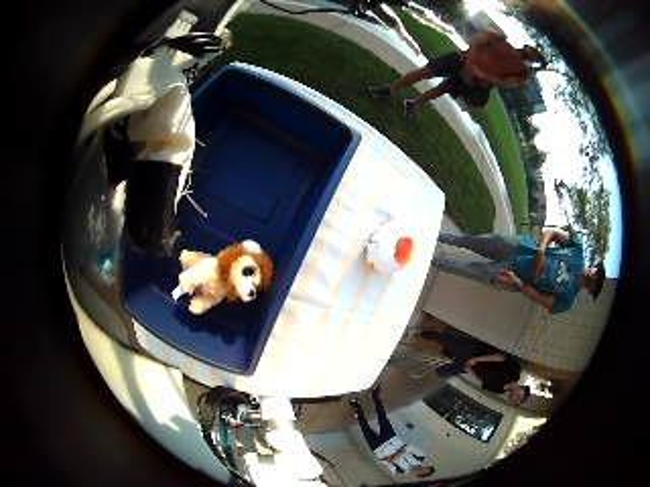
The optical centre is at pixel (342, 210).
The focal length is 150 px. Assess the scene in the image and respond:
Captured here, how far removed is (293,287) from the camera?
10.04 inches

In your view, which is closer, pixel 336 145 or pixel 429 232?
pixel 336 145

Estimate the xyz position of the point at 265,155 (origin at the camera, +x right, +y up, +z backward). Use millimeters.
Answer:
(-122, 114, -225)

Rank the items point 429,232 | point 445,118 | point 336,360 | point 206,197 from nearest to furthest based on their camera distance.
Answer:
point 206,197, point 336,360, point 429,232, point 445,118

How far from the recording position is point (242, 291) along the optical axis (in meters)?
0.158

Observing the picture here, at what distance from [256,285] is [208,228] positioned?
4.83 inches

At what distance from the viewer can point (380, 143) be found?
32.9cm

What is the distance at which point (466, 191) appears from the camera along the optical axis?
187.5cm

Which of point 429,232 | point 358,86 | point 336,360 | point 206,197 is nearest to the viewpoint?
point 206,197

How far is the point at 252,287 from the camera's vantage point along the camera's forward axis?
0.168 m

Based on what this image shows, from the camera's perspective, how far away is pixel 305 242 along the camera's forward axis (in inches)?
6.61

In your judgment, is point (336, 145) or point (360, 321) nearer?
point (336, 145)

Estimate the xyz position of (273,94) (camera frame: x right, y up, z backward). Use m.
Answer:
(-0.088, 0.174, -0.153)

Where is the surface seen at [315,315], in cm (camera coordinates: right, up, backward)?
(-4.5, -18.2, -27.3)

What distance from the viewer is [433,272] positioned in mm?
1556

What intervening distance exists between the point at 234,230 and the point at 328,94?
4.805 feet

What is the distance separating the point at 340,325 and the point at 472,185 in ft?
9.664

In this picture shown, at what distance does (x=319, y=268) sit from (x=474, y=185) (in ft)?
9.995

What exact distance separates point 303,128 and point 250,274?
0.748ft

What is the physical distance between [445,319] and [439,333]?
0.286m

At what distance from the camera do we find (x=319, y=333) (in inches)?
10.90

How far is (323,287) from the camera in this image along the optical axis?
27.9cm
